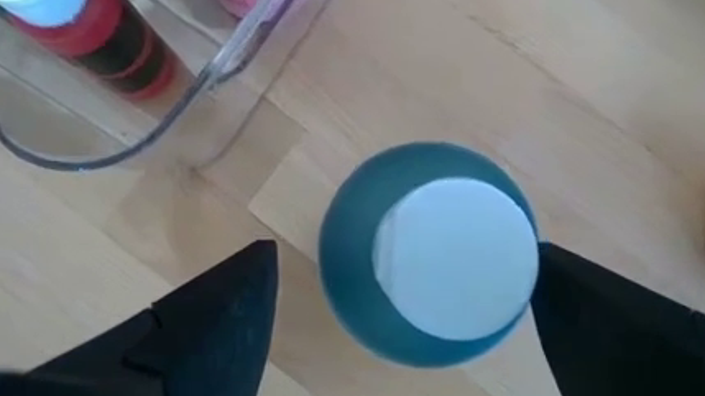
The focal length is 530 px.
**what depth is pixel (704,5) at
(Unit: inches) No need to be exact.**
10 in

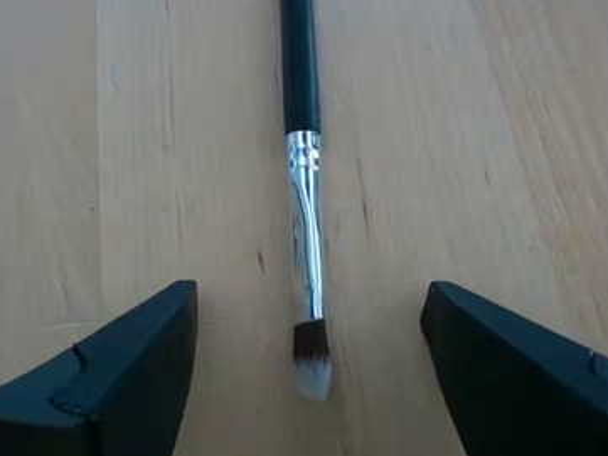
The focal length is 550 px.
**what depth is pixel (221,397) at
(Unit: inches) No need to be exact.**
4 in

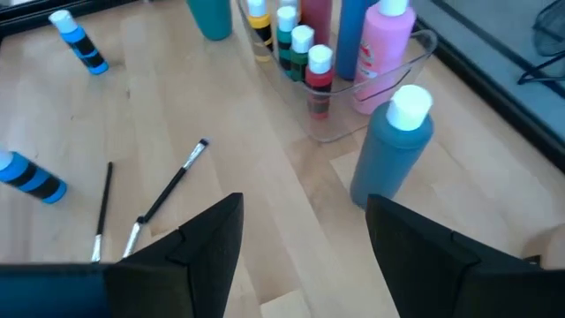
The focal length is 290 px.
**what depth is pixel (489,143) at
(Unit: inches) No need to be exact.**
14 in

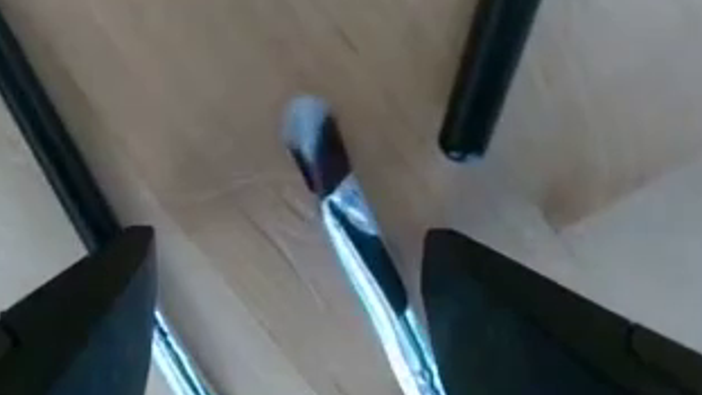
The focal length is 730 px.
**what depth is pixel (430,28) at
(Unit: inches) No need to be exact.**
4 in

